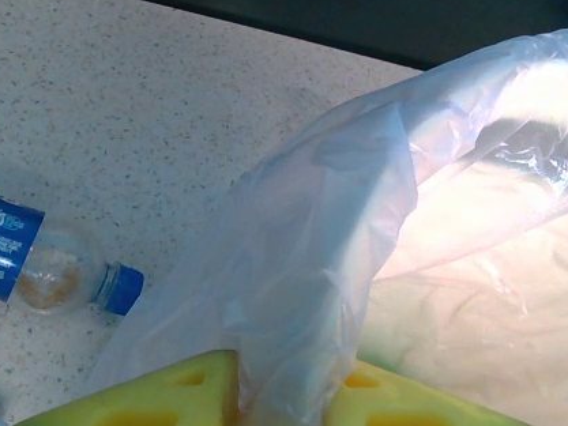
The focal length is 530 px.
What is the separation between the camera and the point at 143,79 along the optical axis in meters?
0.438

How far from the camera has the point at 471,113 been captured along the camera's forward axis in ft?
0.396

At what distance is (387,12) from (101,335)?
409 mm

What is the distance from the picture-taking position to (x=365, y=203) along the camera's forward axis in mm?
93

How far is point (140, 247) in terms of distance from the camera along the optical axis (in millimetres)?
382

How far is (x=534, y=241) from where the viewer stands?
24.2cm

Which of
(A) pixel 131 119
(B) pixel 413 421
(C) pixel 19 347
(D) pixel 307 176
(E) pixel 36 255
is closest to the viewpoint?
(B) pixel 413 421

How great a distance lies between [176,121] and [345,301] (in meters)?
0.380

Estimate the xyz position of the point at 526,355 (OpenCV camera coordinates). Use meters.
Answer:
(0.123, 0.072, 0.276)

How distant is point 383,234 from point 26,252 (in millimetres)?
260

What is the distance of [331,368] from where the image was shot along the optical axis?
0.074 metres

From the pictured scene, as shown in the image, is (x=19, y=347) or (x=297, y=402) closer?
(x=297, y=402)

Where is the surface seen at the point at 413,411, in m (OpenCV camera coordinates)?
(0.017, 0.026, 0.071)

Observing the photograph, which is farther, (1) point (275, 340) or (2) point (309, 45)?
(2) point (309, 45)

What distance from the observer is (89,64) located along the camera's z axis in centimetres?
41.9

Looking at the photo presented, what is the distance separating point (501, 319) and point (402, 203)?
203 mm

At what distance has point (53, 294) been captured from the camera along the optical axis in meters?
0.320

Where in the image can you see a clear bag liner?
(334, 227)
